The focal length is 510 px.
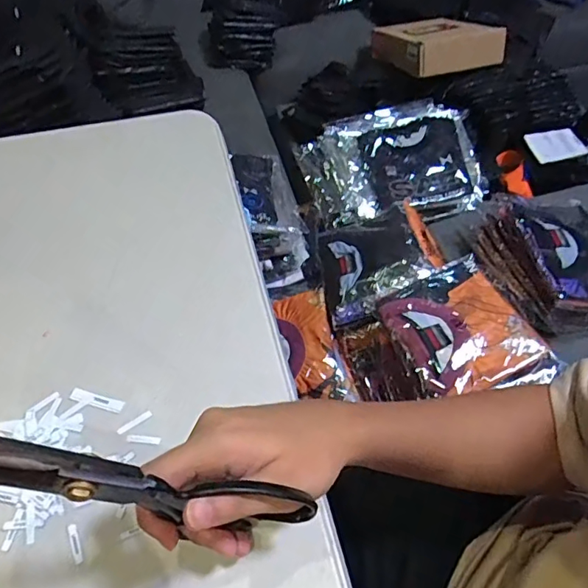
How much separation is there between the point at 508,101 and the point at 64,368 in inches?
44.78

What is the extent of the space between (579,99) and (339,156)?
0.706 metres

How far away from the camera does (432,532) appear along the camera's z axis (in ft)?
1.556

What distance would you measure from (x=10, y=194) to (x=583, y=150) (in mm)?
1219

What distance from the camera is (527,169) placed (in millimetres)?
1133

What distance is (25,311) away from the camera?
1.581 feet

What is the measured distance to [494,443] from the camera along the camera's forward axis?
15.84 inches

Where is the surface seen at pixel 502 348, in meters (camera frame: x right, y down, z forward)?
(0.298, 0.077, 0.704)

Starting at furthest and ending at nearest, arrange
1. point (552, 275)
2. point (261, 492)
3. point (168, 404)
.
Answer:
1. point (552, 275)
2. point (168, 404)
3. point (261, 492)

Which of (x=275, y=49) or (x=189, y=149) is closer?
(x=189, y=149)

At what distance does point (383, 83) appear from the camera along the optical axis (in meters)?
1.268

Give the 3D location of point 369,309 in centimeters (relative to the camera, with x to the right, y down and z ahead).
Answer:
(12.1, 2.5, 79.9)

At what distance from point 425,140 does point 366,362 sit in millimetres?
472

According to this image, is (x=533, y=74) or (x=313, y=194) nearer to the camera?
(x=313, y=194)

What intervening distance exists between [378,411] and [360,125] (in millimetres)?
781

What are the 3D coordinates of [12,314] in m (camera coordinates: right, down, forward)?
(-0.250, 0.018, 0.481)

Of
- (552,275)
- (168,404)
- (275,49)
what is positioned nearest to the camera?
(168,404)

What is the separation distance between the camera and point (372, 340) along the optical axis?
816mm

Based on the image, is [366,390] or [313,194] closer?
[366,390]

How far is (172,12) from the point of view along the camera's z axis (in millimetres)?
1470

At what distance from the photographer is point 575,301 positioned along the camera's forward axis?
74.8 centimetres

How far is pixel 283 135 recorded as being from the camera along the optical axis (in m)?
1.297

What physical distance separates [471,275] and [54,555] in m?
0.652
